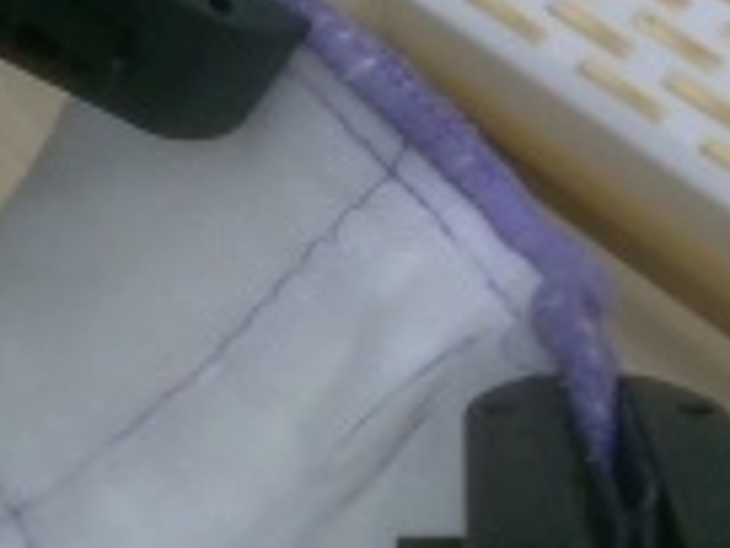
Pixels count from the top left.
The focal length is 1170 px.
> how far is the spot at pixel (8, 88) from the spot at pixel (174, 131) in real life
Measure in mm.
Roughly 135 millimeters in a straight line.
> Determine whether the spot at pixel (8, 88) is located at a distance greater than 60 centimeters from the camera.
No.
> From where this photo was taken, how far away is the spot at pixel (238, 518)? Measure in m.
It's 0.140 meters away.
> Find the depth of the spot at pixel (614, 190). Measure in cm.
22.4 centimeters, roughly.
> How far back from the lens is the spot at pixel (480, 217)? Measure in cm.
I'd estimate 12.5 centimeters.
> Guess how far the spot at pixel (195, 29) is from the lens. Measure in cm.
14.2 centimeters, roughly.
